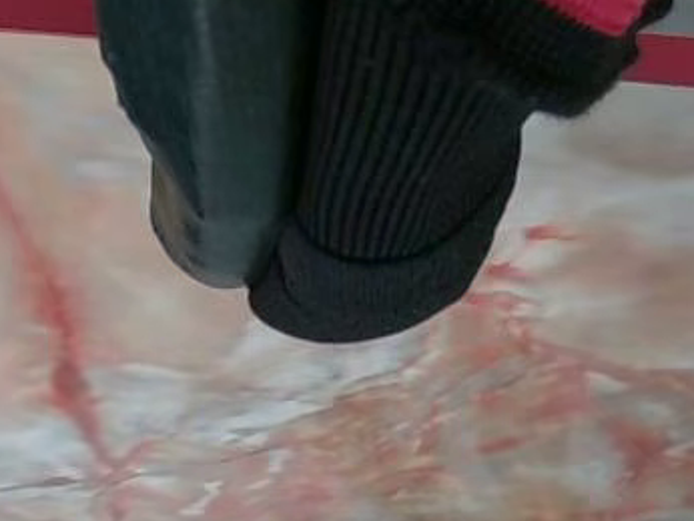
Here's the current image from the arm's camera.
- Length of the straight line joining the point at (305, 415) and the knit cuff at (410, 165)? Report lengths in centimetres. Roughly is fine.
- 32 centimetres
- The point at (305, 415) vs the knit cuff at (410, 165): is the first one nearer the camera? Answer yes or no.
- No
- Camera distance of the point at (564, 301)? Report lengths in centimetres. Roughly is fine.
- 30 centimetres
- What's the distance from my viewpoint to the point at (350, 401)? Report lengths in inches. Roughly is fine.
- 15 inches
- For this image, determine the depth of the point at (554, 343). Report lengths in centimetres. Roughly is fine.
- 33 centimetres
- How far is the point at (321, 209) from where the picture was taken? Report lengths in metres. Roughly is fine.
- 0.07 metres
